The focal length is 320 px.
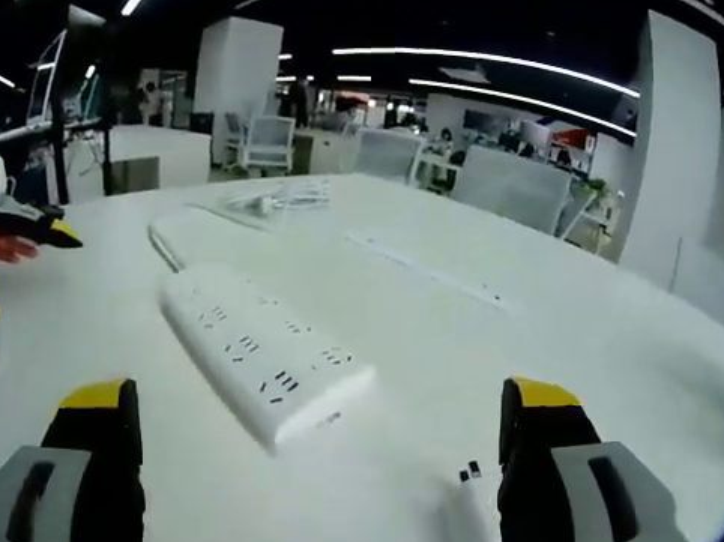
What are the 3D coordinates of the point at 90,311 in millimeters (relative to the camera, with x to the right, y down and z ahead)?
(-265, 47, 229)

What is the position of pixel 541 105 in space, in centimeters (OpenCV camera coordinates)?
(268.3, -228.1, 360.4)

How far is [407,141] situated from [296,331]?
6.200 ft

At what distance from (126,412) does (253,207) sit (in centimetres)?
54.4

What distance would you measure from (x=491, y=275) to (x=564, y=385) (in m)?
0.249

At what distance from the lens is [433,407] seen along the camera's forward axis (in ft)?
0.754

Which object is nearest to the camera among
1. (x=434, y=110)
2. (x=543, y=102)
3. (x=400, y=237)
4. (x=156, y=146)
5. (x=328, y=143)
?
(x=400, y=237)

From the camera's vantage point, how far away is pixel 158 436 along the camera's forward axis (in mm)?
152

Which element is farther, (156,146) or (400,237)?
(156,146)

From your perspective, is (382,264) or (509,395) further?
(382,264)

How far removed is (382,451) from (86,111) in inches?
67.04

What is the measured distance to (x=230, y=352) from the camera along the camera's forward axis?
0.210m

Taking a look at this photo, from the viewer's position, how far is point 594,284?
54.5 centimetres

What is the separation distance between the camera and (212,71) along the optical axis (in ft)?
10.707

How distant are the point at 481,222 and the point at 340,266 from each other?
52.6 centimetres

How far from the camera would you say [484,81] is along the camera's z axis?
4074 millimetres

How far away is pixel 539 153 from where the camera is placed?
138.65 inches

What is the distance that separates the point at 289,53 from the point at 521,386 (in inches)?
230.18

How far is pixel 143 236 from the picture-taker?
40.0 centimetres

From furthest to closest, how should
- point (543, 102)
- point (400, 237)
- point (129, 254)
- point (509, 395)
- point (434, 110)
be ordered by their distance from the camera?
point (434, 110), point (543, 102), point (400, 237), point (129, 254), point (509, 395)

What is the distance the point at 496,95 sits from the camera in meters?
4.114

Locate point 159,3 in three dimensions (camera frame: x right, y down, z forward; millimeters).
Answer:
(-2744, -3817, 2590)

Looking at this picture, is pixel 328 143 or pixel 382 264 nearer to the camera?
pixel 382 264
